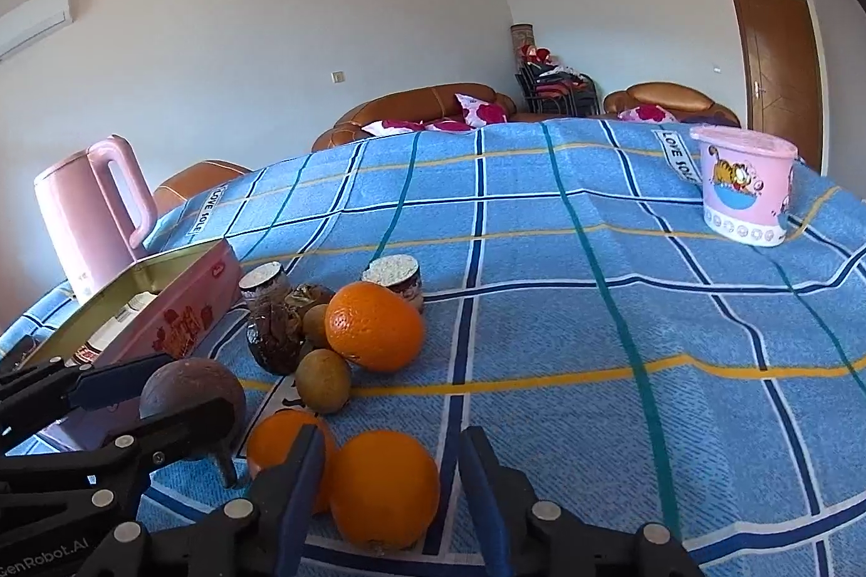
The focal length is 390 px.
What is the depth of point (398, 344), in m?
0.164
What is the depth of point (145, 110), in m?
1.694
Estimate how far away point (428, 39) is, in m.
2.674
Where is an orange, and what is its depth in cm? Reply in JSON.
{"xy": [371, 324], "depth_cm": 16.4}
